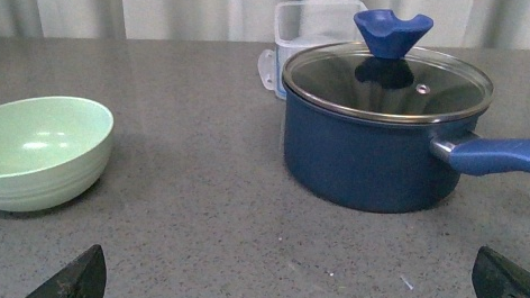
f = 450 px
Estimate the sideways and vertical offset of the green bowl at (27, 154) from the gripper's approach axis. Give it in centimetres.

left by 21.3, down by 13.8

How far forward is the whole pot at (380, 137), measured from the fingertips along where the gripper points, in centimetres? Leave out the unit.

21.0

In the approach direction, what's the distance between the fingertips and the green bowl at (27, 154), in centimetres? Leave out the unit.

28.7

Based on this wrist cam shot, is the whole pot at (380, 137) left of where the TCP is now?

no

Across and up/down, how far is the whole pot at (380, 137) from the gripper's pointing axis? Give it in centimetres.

right by 8.9, down by 7.9

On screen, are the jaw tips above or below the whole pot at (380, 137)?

below

